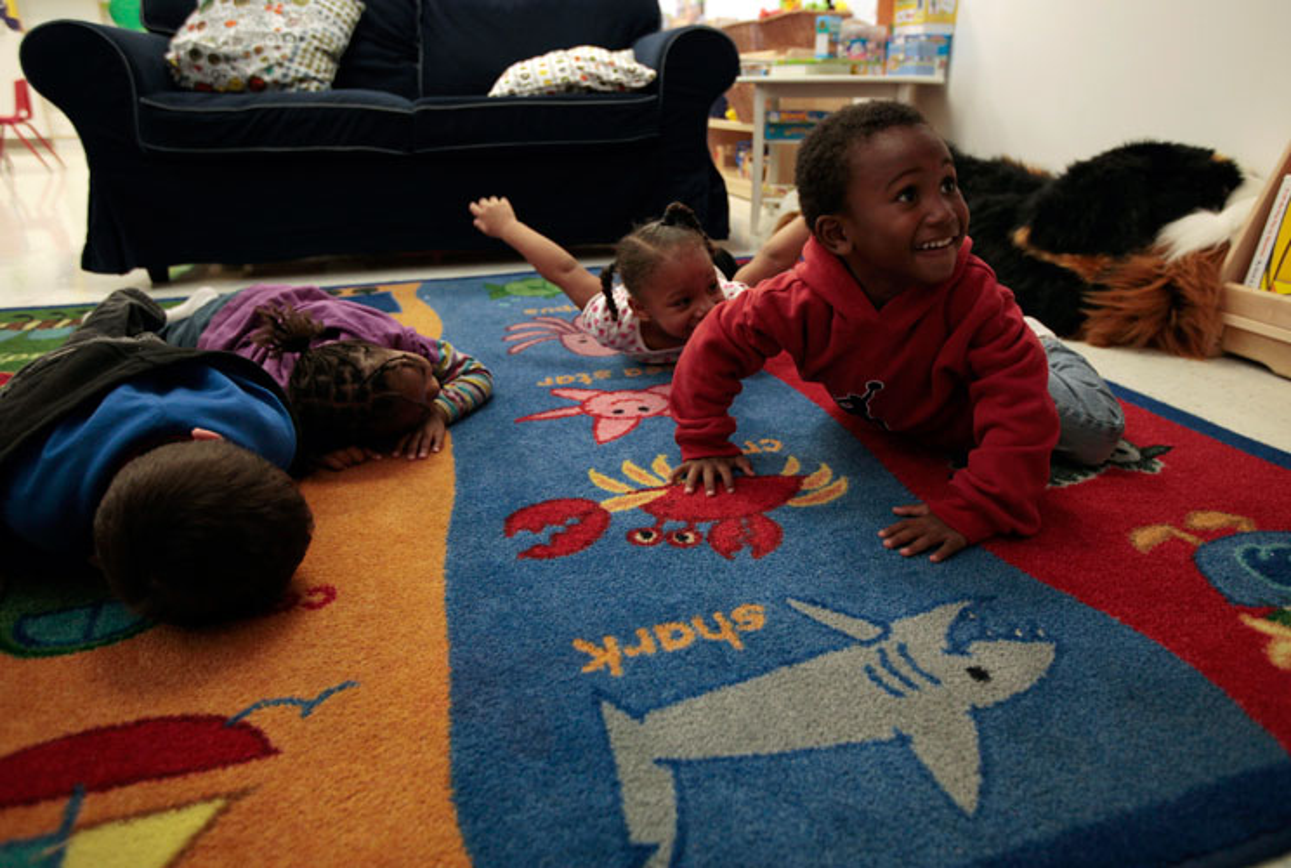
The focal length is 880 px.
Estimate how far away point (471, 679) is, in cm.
88.4
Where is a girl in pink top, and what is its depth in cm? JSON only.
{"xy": [644, 273], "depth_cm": 146.8}
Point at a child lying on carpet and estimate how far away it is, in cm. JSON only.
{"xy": [901, 339], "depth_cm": 111.0}
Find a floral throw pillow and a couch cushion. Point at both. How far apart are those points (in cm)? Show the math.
Floral throw pillow: pixel (573, 73), depth ≈ 239.1 cm
Couch cushion: pixel (275, 122), depth ≈ 216.6 cm
Gap across the image ≈ 74.4 cm
Depth gap = 239.1 - 216.6 = 22.5 cm
Total distance = √(gap across the image² + depth gap²) = √(74.4² + 22.5²) = 77.7 cm
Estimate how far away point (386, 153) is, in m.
2.266
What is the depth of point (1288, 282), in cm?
152.4
